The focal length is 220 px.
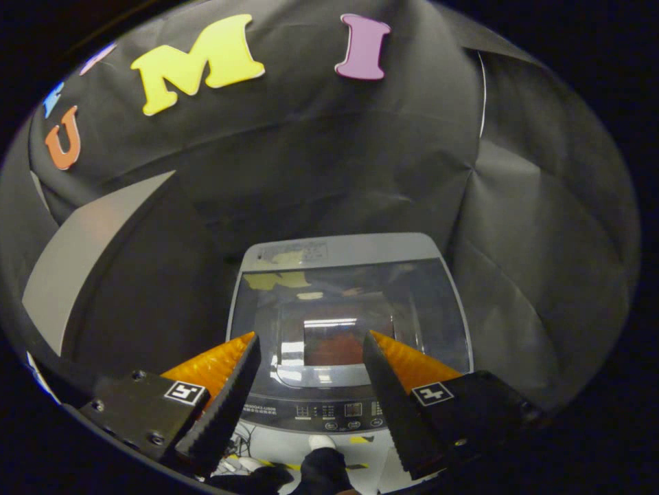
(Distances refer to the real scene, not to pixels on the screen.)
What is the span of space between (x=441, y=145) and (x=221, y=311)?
0.740 metres

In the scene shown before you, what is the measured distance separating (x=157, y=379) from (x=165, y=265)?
0.208 m

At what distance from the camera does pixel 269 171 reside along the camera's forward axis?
2.037 feet

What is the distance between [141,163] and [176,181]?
46.7 cm

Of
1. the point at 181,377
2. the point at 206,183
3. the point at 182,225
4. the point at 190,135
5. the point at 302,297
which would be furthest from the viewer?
the point at 206,183

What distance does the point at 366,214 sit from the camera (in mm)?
826

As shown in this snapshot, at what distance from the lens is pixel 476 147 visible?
0.484 m

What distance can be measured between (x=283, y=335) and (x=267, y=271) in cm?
12.6

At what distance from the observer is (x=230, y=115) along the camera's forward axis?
428mm

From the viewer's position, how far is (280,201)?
730mm

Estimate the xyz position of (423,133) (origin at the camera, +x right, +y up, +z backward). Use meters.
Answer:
(0.286, 0.393, -0.533)

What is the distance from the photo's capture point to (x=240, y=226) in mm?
784

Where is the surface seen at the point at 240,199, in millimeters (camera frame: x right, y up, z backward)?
(-294, 184, -680)

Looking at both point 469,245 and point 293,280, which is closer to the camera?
point 293,280

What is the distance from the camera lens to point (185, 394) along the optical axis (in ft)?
0.173

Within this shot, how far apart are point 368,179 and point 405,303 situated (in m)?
0.541

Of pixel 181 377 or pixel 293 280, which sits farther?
pixel 293 280

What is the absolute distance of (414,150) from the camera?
1.933 feet

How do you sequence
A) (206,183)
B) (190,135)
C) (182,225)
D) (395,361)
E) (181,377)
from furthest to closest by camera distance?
(206,183)
(190,135)
(182,225)
(395,361)
(181,377)

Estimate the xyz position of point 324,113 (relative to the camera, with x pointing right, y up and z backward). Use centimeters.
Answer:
(-0.8, 42.7, -50.4)

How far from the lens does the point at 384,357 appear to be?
4.32 inches

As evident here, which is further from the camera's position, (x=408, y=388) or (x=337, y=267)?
(x=337, y=267)

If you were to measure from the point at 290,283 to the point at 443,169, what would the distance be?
1.958ft
